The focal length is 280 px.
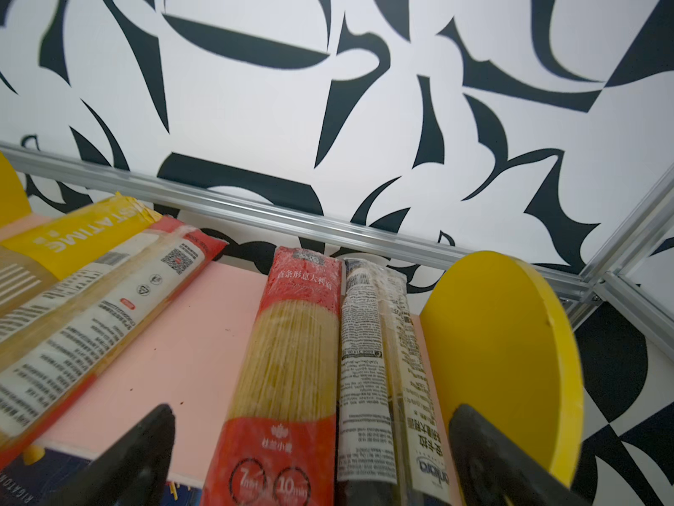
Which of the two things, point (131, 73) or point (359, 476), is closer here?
point (359, 476)

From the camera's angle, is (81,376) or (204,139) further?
(204,139)

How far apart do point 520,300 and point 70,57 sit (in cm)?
59.8

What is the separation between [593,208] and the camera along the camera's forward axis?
45.7cm

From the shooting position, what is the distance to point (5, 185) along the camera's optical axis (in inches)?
11.07

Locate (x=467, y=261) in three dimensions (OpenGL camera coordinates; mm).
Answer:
(122, -8, -277)

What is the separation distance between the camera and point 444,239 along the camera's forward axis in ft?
1.629

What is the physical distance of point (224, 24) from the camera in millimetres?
348

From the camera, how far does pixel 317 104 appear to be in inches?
15.43

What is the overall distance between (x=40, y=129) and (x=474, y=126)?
66.6cm

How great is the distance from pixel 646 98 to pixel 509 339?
395 millimetres

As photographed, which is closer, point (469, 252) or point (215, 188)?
point (215, 188)

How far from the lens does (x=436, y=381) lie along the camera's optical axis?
276mm

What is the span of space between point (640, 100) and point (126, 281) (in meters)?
0.612

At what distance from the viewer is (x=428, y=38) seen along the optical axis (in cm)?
35.3

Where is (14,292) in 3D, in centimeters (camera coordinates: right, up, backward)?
(-26.4, -3.0, -20.9)

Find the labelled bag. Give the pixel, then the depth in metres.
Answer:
(365,350), 0.246 metres

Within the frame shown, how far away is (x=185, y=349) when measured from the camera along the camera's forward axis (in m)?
0.236
